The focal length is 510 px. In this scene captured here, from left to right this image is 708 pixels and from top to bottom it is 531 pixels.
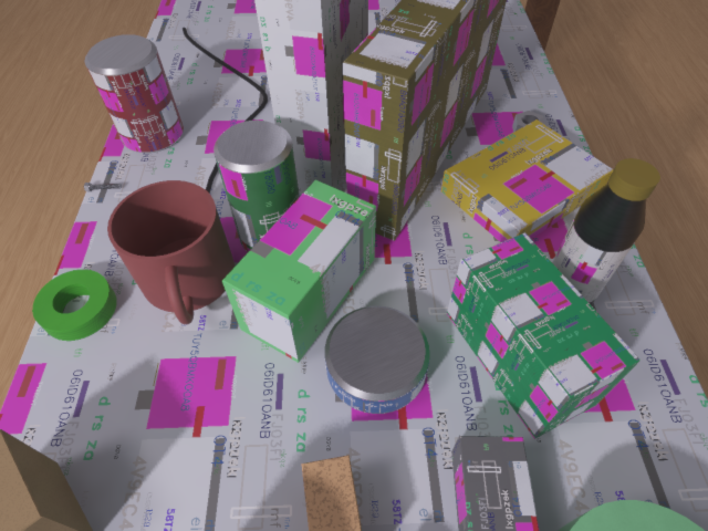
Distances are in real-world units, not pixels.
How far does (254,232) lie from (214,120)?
24.2 centimetres

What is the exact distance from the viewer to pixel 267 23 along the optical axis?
1.336 ft

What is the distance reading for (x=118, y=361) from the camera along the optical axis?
0.44m

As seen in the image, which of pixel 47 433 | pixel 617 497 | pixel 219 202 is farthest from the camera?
pixel 219 202

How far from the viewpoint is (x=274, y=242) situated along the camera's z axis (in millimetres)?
417

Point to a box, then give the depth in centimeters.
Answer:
[303,269], 40.1 centimeters

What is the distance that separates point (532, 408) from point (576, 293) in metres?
0.09

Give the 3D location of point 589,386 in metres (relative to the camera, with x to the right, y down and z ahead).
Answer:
(0.155, 0.080, 0.335)

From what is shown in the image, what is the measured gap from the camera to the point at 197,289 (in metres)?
0.45

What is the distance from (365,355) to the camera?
40.3 cm

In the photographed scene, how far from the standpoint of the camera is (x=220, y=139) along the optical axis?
0.43 m

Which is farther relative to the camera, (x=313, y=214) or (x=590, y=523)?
(x=313, y=214)

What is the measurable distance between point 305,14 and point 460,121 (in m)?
0.26

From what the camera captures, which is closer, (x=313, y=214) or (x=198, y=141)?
(x=313, y=214)

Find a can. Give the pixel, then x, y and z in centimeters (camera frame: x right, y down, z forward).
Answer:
(376, 358), at (1.8, 7.4, 40.1)

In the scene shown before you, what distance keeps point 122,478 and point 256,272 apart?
18.4 centimetres

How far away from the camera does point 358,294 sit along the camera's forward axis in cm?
48.0

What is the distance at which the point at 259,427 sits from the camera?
405 millimetres

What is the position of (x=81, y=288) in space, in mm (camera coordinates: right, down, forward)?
(-254, 21, 473)
